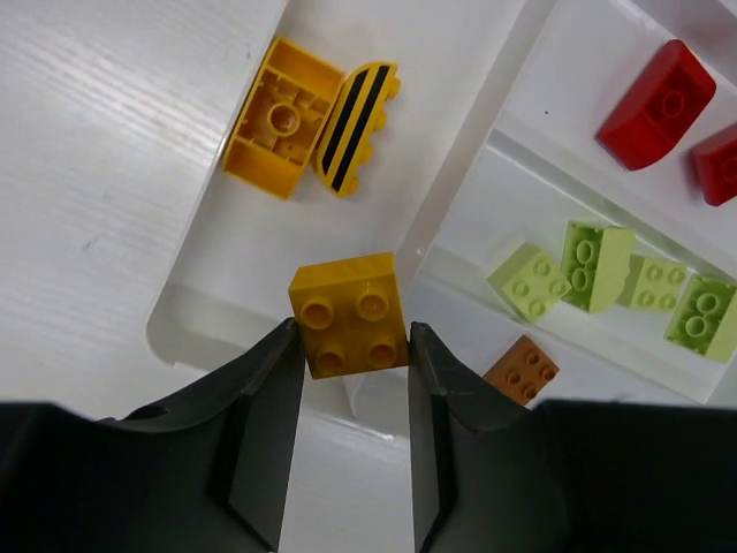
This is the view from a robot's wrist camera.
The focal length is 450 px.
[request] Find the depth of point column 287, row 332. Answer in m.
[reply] The camera sees point column 287, row 332 at a depth of 0.129 m.
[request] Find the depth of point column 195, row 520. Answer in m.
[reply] The camera sees point column 195, row 520 at a depth of 0.066 m.
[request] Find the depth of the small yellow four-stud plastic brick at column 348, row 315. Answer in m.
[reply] The camera sees the small yellow four-stud plastic brick at column 348, row 315 at a depth of 0.136 m.
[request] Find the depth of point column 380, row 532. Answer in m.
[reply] The camera sees point column 380, row 532 at a depth of 0.300 m.
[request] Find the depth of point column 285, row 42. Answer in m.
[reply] The camera sees point column 285, row 42 at a depth of 0.186 m.
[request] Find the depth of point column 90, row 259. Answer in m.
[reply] The camera sees point column 90, row 259 at a depth of 0.222 m.
